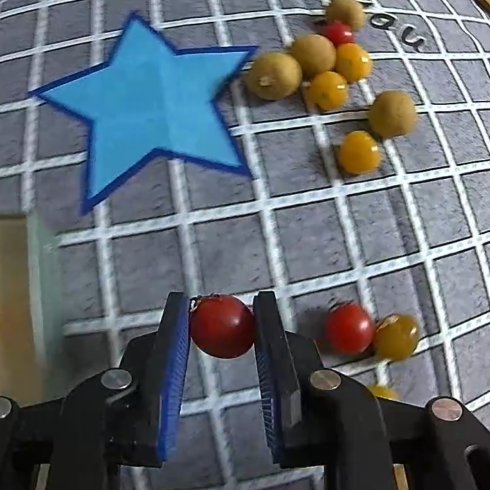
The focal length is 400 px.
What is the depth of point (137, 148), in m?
0.20
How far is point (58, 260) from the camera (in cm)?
17.7
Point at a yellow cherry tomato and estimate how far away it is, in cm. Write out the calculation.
Position in the image: (359, 155)
Edge pixels: (350, 132), (364, 172)
Span in the image = √((364 − 350)² + (172 − 132)²) = 42 px
Real span ≈ 2.1 cm
Depth = focal length × real span ÷ span in the image = 400 × 2.1 ÷ 42 = 20.0 cm
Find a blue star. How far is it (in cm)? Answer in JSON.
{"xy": [145, 103], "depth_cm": 21.0}
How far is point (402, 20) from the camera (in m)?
0.24
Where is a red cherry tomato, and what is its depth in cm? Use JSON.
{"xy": [219, 320], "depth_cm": 11.3}
